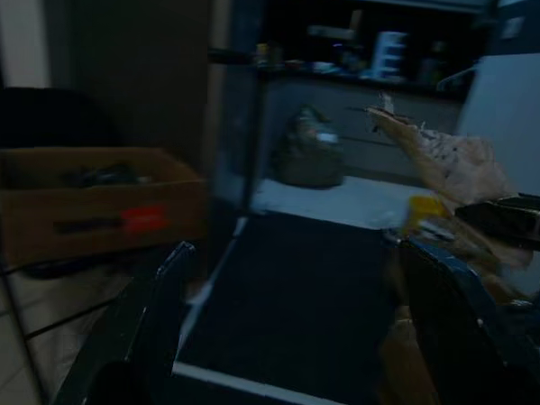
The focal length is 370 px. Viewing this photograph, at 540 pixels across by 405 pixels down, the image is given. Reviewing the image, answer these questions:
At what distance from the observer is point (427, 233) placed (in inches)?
54.37

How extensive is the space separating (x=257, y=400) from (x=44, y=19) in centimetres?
119.3

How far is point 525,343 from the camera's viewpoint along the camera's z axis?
68mm

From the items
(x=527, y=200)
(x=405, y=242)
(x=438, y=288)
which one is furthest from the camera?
(x=527, y=200)

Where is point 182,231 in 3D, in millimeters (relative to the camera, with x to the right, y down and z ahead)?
(-225, 74, 949)

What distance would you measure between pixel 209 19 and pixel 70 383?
1.131 m

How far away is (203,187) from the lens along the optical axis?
0.933m

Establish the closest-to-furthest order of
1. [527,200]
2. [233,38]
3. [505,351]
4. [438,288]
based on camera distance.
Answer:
[505,351] < [438,288] < [527,200] < [233,38]

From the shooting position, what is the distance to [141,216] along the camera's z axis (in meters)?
0.879

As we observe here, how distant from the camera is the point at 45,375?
3.182 feet

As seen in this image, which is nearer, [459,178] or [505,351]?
[505,351]

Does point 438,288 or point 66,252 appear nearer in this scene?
point 438,288

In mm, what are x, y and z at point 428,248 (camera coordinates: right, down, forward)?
(43, 12, 100)

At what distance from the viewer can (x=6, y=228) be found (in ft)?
2.484

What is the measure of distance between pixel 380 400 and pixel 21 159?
1156 millimetres

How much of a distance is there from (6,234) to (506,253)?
0.880 m

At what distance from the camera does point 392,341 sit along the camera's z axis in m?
0.957

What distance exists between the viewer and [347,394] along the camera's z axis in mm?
1006

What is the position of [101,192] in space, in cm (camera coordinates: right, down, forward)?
(-37.3, -2.2, 81.3)

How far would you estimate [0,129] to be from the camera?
37.18 inches

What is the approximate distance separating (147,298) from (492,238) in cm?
19.8

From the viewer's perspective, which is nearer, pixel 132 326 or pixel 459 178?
pixel 132 326

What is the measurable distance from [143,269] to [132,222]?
2.743ft
